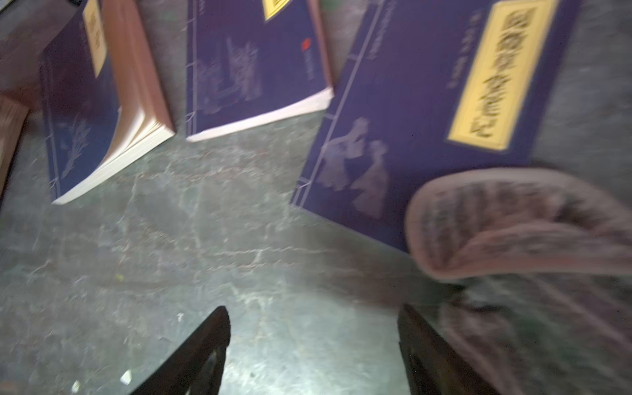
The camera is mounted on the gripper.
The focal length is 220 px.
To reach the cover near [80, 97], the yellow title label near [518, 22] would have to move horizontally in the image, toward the left.
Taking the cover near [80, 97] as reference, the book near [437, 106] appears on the right side in the photo.
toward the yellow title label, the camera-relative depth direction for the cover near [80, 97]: closer
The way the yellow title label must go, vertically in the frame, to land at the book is down.
